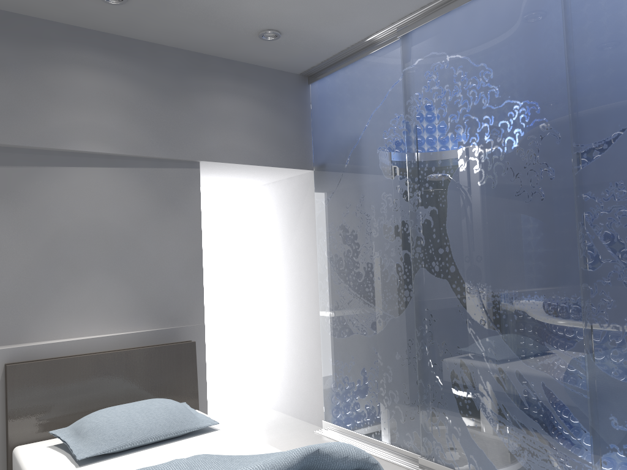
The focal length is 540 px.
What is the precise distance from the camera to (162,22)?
127 inches

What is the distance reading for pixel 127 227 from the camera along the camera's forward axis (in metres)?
3.39

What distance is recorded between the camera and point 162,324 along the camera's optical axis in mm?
3482

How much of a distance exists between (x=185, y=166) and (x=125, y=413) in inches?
64.7

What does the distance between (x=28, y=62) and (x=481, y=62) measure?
2.52 meters

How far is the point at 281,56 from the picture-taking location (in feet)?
12.6

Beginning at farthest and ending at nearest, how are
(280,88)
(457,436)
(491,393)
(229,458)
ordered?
(280,88) > (457,436) > (491,393) > (229,458)

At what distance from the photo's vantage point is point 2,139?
9.73 feet

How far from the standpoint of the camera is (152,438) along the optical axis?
262cm

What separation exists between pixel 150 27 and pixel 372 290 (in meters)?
2.18

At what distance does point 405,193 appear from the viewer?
3.42m

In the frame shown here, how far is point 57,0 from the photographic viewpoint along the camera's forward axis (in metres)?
2.93

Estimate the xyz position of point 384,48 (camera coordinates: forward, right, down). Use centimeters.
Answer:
(357, 47, -123)

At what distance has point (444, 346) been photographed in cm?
314

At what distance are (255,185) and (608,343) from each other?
3.29m

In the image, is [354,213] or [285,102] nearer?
[354,213]

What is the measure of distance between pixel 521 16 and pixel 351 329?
225 centimetres

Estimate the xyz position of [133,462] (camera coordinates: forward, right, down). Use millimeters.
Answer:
(2421, -804, 1017)

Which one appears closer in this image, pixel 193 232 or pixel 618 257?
pixel 618 257

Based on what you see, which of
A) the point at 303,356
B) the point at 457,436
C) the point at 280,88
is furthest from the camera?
the point at 303,356

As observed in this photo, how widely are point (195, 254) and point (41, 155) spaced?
1101 millimetres

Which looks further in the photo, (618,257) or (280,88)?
(280,88)

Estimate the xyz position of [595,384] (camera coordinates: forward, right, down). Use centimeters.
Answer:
(241, 125, 66)
